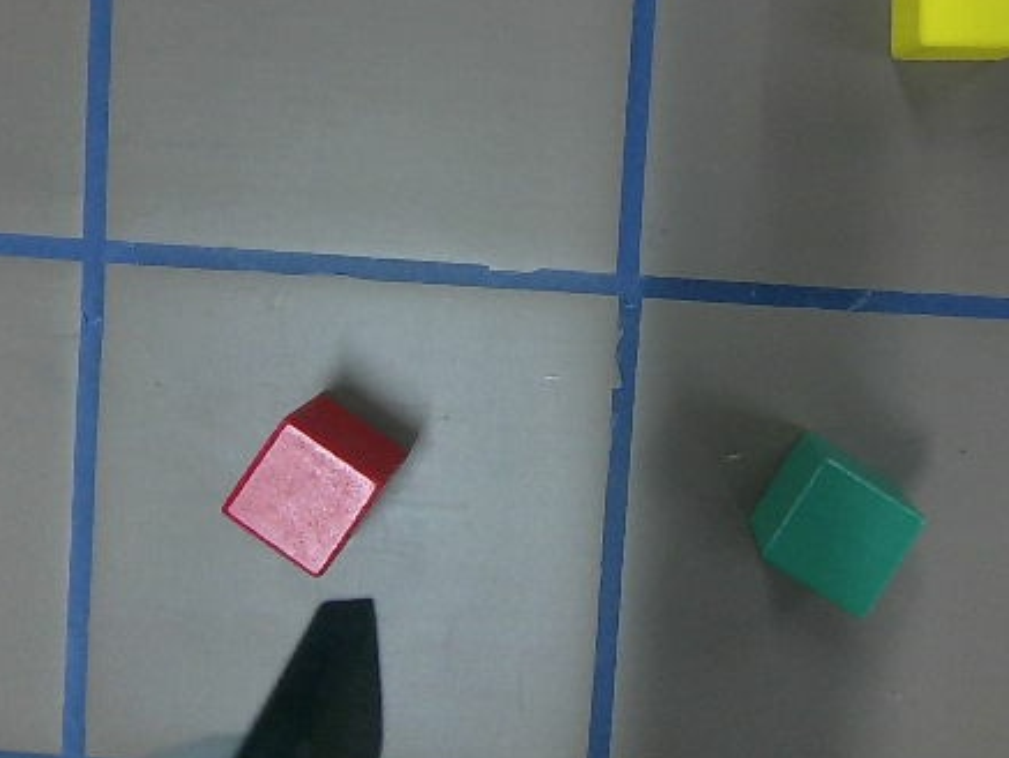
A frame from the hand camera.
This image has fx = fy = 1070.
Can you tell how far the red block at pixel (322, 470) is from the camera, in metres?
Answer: 0.429 m
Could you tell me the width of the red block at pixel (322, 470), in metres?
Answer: 0.049 m
